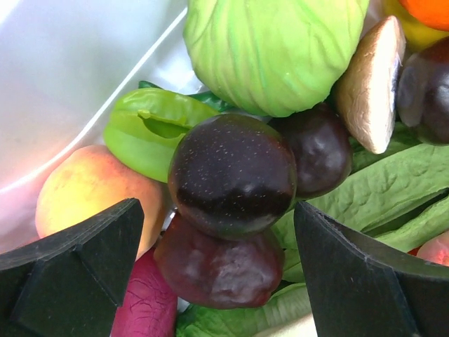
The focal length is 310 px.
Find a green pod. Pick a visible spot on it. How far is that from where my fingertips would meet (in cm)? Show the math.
Where the fingertips would meet: at (216, 205), depth ≈ 14.9 cm
Green pod: at (155, 114), depth ≈ 18.2 cm
Forward = object depth - fingertip depth = 18.2 - 14.9 = 3.3 cm
Right of the fingertips ≈ -3.8 cm
Down from the fingertips ≈ -5.1 cm
Straight-line distance = √(forward² + right² + down²) = √(3.3² + (-3.8)² + (-5.1)²) = 7.2 cm
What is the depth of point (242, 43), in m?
0.145
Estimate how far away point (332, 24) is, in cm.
13.9
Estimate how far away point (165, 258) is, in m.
0.181
